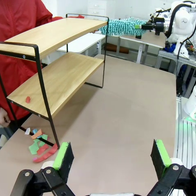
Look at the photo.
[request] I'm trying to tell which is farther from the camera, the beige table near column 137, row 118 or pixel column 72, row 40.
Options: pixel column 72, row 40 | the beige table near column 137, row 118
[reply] the beige table near column 137, row 118
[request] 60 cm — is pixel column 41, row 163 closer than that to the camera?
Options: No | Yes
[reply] Yes
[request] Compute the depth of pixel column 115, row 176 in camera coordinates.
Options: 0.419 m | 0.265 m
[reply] 0.419 m
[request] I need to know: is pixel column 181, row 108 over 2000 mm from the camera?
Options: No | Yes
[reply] No
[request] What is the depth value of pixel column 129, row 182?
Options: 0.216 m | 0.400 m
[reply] 0.400 m
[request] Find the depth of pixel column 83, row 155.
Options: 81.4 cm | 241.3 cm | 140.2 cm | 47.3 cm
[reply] 47.3 cm
